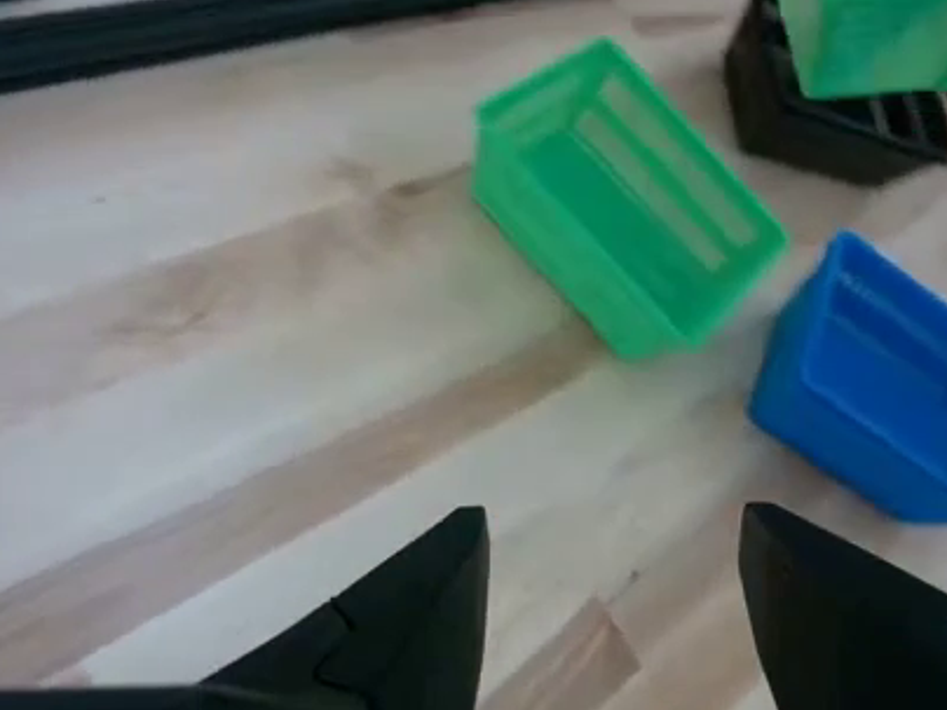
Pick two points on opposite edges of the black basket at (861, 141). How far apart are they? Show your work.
Physical size ~ 15.0 cm
Edges: (730, 47), (910, 169)
Size in pixels = sqrt((910 - 730)**2 + (169 - 47)**2) = 217 px
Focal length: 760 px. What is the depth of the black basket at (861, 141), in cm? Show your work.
Distance from the camera = focal length * physical size / size in pixels = 760 * 15.0 / 217 = 52.5 cm
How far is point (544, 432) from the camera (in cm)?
37.3
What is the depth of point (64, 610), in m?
0.265
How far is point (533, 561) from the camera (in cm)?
34.7
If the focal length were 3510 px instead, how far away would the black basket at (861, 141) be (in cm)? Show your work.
Distance from the camera = focal length * physical size / size in pixels = 3510 * 15.0 / 217 = 242.6 cm
